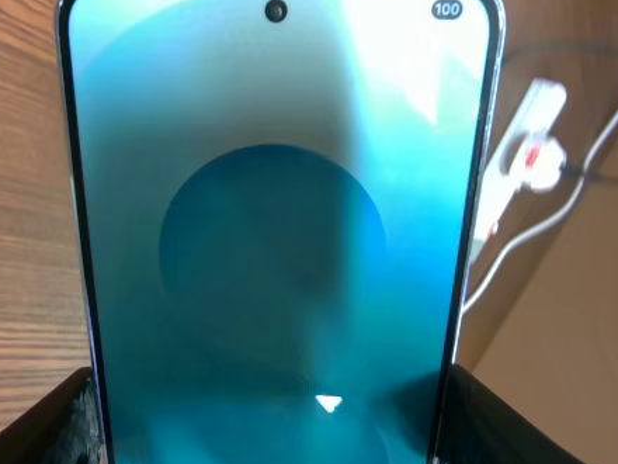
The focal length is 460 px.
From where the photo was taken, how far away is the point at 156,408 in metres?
0.09

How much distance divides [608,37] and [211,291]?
669 millimetres

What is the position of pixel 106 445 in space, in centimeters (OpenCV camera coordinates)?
(-4.1, 4.3, 8.8)

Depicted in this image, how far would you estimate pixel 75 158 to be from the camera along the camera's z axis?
0.07 m

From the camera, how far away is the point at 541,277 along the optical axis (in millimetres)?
864

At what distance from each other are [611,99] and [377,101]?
2.540ft

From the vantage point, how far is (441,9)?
71 mm

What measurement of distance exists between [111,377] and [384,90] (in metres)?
0.07

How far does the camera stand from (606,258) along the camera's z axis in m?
0.81

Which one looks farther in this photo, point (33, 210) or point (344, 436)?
point (33, 210)

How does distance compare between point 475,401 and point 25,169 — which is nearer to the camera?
point 475,401

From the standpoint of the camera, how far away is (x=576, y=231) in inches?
33.22

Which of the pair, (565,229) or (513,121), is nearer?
(513,121)

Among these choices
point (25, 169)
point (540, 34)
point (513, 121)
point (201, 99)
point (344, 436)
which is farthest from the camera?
point (513, 121)

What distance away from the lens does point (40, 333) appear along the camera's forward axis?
8.85 inches

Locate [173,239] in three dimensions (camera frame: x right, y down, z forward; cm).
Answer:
(-2.4, 0.1, 7.8)

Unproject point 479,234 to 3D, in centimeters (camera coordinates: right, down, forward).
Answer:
(18.6, 0.2, 51.8)

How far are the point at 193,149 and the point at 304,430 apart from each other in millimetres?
59

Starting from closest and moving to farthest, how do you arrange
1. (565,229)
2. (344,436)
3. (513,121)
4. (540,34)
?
(344,436)
(540,34)
(513,121)
(565,229)

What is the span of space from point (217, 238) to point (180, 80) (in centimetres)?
2.7

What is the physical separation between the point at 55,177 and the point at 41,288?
0.193 ft

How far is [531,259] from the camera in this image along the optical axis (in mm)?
801

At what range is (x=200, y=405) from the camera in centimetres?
8.7
